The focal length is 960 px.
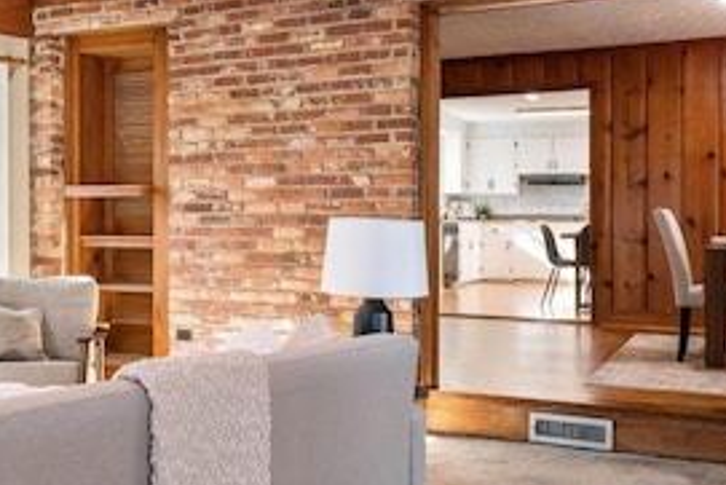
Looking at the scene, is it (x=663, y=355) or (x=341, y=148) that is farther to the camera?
(x=663, y=355)

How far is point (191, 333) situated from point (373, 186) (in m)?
1.51

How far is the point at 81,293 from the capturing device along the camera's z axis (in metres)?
5.01

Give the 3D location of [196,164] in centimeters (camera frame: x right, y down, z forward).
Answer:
(-100, -46, 568)

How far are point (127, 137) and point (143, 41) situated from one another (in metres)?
0.68

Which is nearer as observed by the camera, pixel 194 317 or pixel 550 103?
pixel 194 317

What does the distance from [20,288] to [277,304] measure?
1.41m

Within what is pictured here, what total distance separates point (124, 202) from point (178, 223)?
67cm

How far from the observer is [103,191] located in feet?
19.4

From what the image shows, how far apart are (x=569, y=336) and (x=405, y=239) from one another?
4421mm

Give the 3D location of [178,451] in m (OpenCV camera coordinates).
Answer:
(-0.42, 0.47, 2.15)

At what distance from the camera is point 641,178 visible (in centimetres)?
803

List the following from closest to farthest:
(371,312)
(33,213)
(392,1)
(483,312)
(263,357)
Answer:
1. (263,357)
2. (371,312)
3. (392,1)
4. (33,213)
5. (483,312)

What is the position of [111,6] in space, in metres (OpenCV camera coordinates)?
(-1.58, -1.47, 5.91)

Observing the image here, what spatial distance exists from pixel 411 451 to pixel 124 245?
3.41 metres

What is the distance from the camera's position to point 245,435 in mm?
2314

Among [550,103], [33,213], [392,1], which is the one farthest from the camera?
[550,103]

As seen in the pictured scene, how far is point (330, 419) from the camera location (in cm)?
270

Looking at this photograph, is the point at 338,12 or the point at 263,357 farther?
the point at 338,12

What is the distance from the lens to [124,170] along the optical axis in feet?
20.5

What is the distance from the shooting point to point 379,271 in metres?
3.42

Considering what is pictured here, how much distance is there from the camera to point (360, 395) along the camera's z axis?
2.82 meters

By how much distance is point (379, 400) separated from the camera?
2920 millimetres
